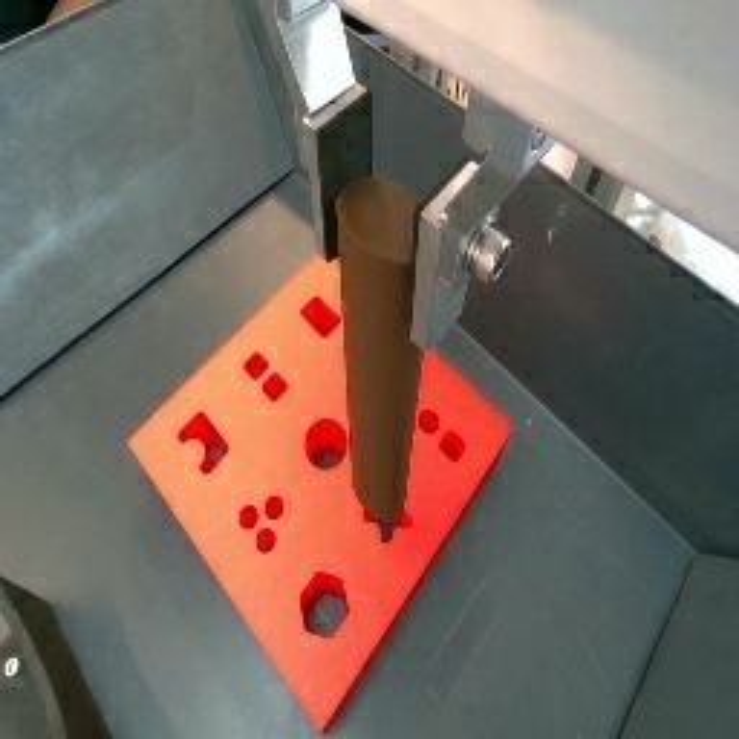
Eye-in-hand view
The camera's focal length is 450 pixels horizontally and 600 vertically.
Which is nearest the camera out of the spot at column 134, row 679 and the spot at column 111, row 197? the spot at column 134, row 679
How far is the spot at column 561, row 385 from where the picture was taken (cm)? 42.6 cm
Is the spot at column 220, row 382 or the spot at column 373, row 578 the nearer one? the spot at column 373, row 578
How far is the red block @ column 261, row 434 from where the picture was taken (cm)? 37.3 cm
